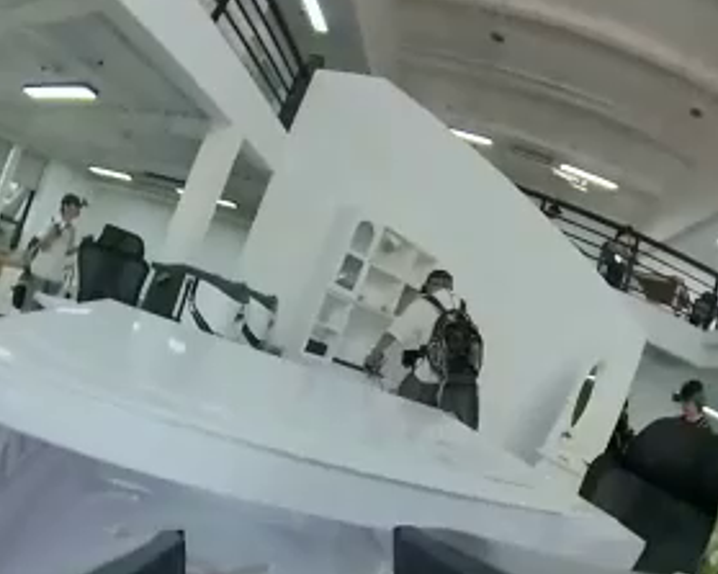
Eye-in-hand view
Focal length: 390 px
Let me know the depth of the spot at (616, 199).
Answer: 5.49 metres
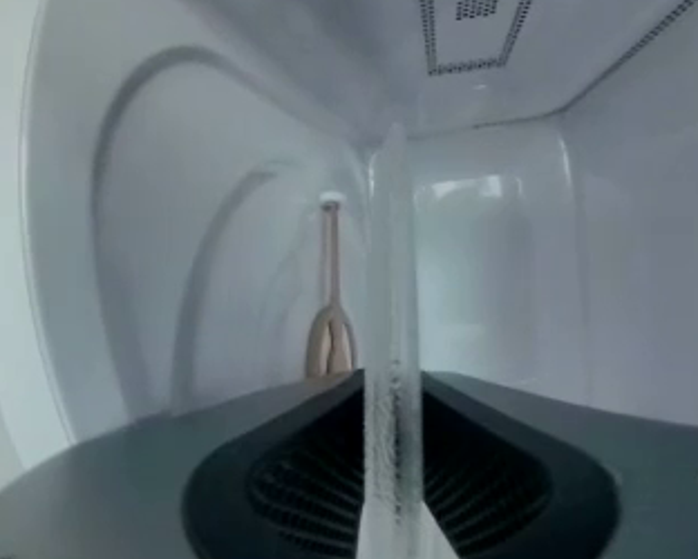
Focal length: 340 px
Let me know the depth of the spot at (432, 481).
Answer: 0.10 metres
